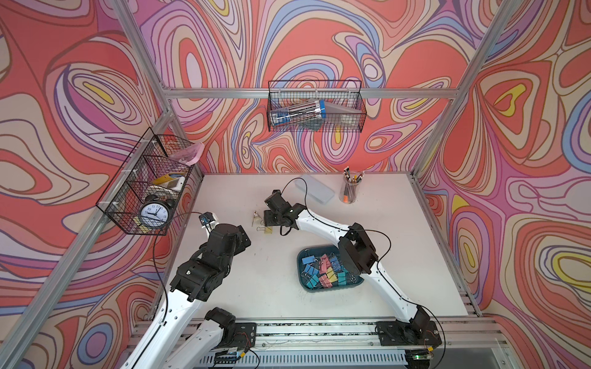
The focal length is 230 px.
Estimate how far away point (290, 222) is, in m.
0.76
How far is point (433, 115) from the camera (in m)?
1.01
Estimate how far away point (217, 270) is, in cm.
51.3
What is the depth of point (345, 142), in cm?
112.7
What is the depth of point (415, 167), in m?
1.24
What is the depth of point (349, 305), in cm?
82.5
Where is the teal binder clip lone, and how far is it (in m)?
(312, 282), 0.841 m
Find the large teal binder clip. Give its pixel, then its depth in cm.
(341, 277), 85.7 cm
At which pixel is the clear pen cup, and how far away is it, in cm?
(350, 185), 101.5 cm
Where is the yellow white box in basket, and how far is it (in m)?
(174, 180), 0.759 m
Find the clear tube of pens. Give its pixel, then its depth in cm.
(316, 108), 79.8 cm
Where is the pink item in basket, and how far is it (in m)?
(189, 154), 0.789 m
